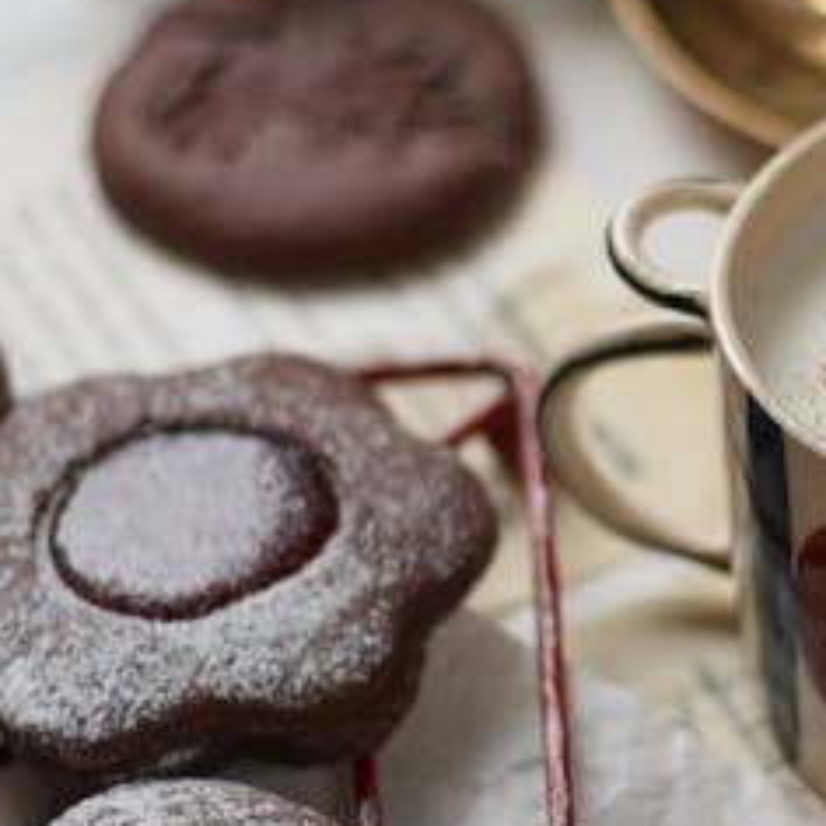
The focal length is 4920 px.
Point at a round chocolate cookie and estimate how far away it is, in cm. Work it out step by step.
Pixel: (316, 120)
Edges: (96, 141), (533, 103)
Span in pixels = √((533 - 96)² + (141 - 103)²) = 439 px
Actual span ≈ 6.8 cm
Depth = focal length × actual span / span in pixels = 4920 × 6.8 / 439 = 76.2 cm
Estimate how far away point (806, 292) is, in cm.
65.7
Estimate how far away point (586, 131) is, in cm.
77.8
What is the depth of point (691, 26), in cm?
78.3
